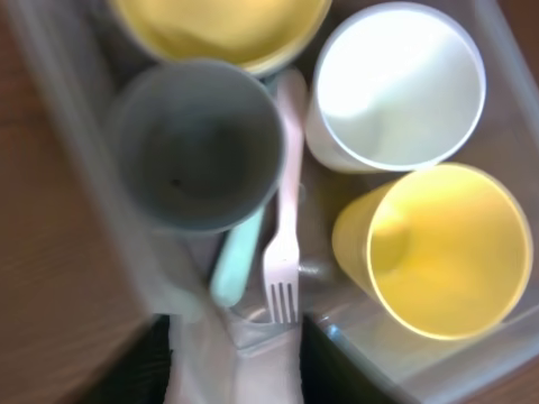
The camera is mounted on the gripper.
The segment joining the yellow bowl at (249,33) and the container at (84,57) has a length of 11.9 cm.
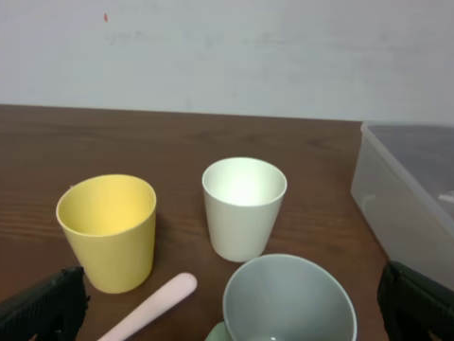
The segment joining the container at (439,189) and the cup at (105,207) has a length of 42.4 cm.
